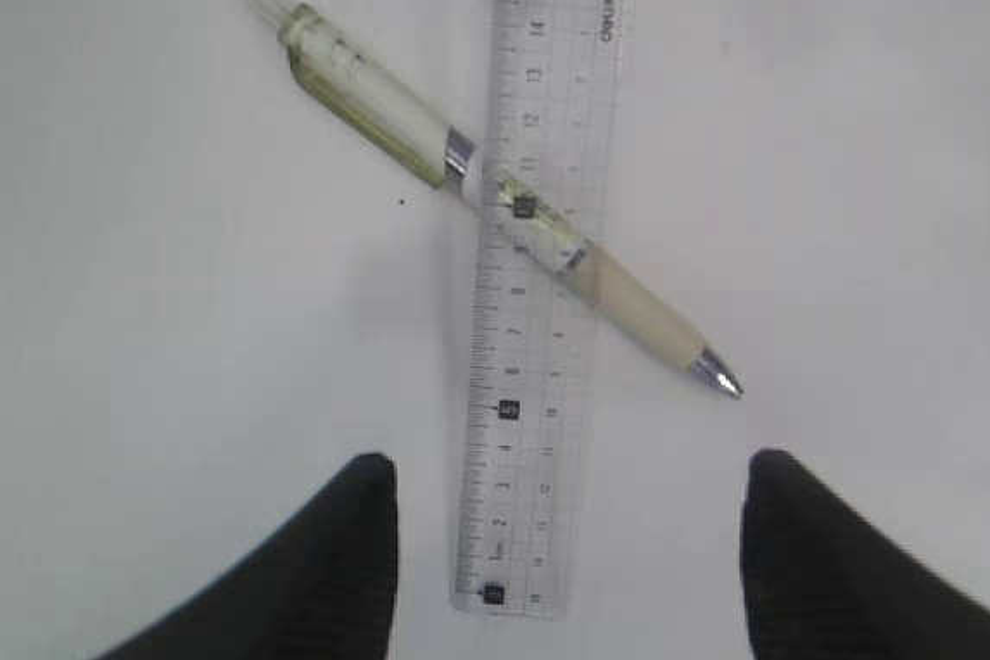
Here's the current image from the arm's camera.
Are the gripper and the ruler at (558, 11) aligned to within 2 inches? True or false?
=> False.
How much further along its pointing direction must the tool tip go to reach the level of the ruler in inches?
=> 4.4 inches.
